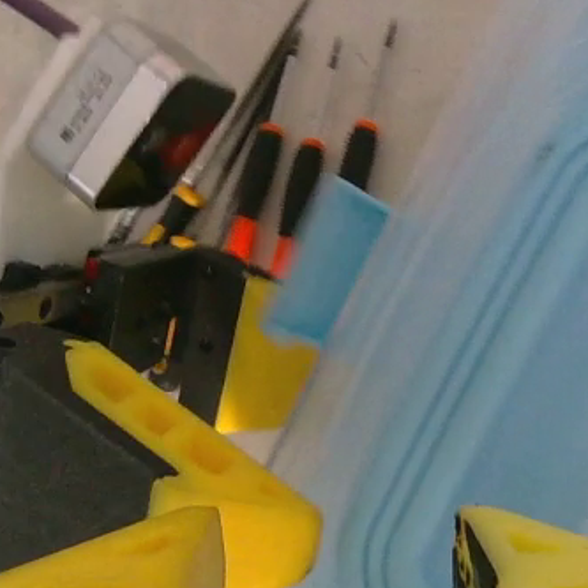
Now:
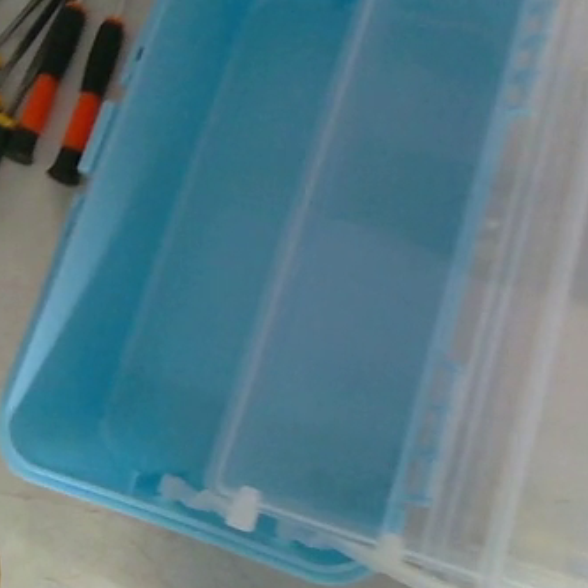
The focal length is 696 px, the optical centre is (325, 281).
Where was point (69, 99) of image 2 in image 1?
[269, 241]
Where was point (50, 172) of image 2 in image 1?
hidden
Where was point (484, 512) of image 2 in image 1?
out of view
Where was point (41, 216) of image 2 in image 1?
hidden
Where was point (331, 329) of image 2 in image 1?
out of view
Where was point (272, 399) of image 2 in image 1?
out of view
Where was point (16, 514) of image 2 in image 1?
out of view
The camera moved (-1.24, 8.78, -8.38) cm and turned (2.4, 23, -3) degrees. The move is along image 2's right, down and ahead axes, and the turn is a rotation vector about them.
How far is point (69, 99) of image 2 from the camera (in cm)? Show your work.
Match in image 1: (269, 241)
Lens distortion: small
Corrected for the turn = (269, 241) rotated by (-2.4, -23, 3) degrees = (-37, 256)
Disparity in y = 256 − 99 = 157 px
Pixels from centre = 256 − 281 = -25 px
Depth = (focal length × move down − pixels from centre × move ahead) ÷ disparity = (696 × 8.78 − (-25) × (-8.38)) ÷ 157 = (6110.88 − 209.5) ÷ 157 = 5901.38 ÷ 157 = 37.6 cm
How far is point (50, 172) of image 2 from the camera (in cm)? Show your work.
Match in image 1: hidden, so can't triangulate
Depth ≈ 35.2 cm
